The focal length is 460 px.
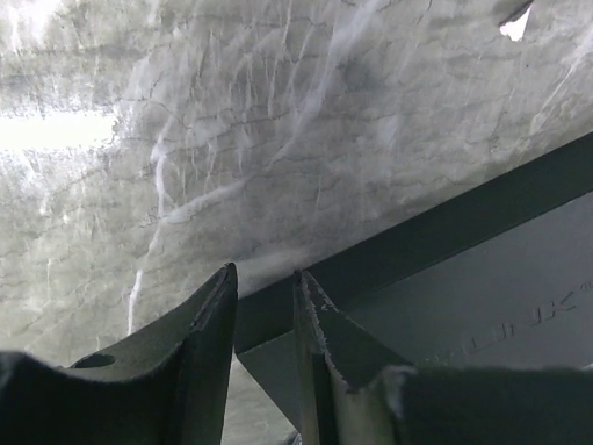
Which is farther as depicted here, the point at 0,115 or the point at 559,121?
the point at 559,121

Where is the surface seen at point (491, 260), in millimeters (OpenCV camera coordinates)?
(64, 12, 150)

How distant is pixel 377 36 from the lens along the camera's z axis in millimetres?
128

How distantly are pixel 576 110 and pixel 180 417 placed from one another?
0.157 metres

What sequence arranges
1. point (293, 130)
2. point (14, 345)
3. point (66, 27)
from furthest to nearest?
1. point (14, 345)
2. point (293, 130)
3. point (66, 27)

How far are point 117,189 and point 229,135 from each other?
3.8cm

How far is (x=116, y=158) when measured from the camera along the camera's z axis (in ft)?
0.427

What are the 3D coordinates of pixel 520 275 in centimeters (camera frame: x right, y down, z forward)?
(7.6, 1.8, 15.6)

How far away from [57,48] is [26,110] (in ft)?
0.064

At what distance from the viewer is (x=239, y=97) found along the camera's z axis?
0.128 meters

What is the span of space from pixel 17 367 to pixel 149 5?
102 millimetres

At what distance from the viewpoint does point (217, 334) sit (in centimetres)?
10.9

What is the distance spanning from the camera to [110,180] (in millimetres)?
134

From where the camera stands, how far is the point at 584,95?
15.3 cm

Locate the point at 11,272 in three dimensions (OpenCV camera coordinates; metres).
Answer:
(-0.092, 0.016, 0.143)

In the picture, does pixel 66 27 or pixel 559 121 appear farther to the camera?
pixel 559 121

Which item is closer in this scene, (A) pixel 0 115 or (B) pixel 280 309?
(A) pixel 0 115

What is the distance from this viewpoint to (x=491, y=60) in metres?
0.139

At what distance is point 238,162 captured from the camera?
0.139 meters

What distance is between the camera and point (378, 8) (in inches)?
4.87

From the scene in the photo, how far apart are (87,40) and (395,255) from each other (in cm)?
11.2

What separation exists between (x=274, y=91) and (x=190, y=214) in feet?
0.155

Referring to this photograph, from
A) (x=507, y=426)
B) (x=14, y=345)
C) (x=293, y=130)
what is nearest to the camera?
(x=507, y=426)
